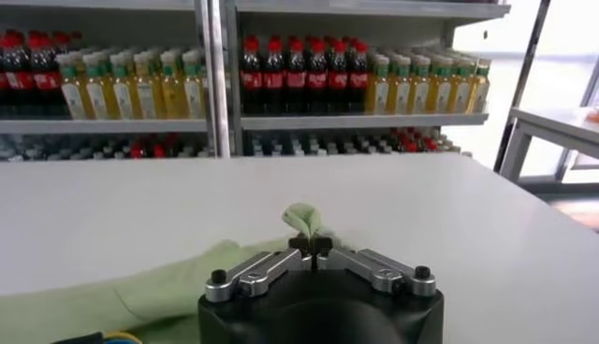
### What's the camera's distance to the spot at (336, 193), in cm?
41.2cm.

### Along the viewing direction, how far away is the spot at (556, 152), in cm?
It's roughly 200.8cm from the lens.

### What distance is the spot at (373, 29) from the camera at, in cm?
Around 129.4cm.

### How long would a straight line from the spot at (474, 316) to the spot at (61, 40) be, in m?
Around 1.312m, point to point.

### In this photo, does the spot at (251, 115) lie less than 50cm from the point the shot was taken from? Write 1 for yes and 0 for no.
0

